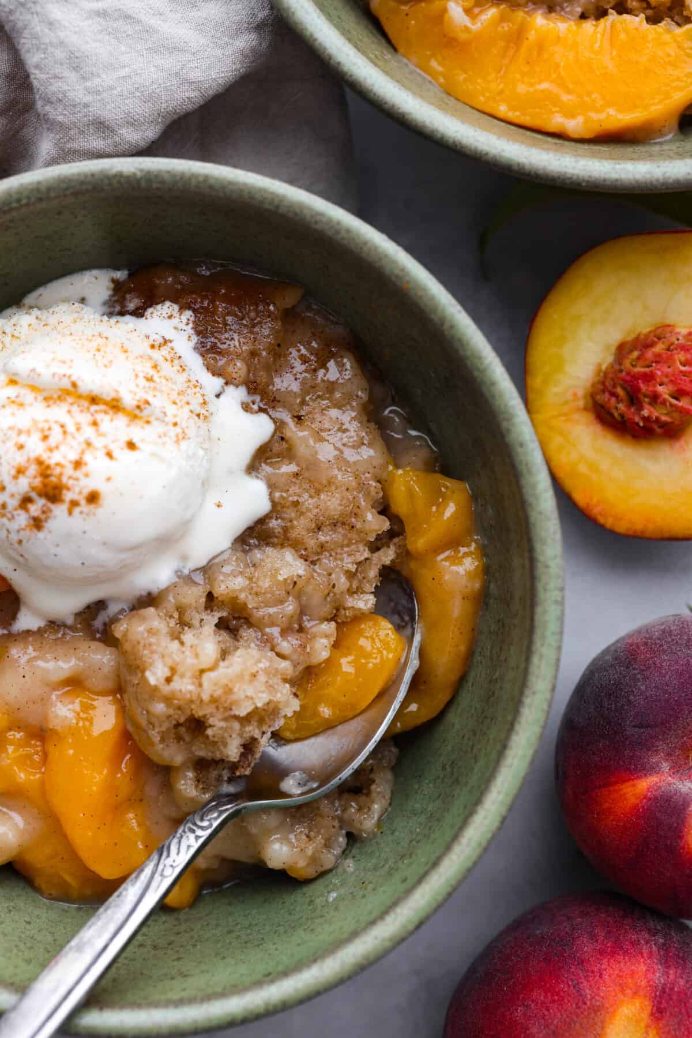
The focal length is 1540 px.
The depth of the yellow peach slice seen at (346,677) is 33.1 cm.
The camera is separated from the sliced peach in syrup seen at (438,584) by 33.8 cm.
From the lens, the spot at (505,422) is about 30.7 cm away.
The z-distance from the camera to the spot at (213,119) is 36.8 cm.
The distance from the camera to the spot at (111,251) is 33.9 cm.
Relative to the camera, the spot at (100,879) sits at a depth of 33.5 cm.
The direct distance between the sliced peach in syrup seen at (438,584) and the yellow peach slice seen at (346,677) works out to 2.9 cm.
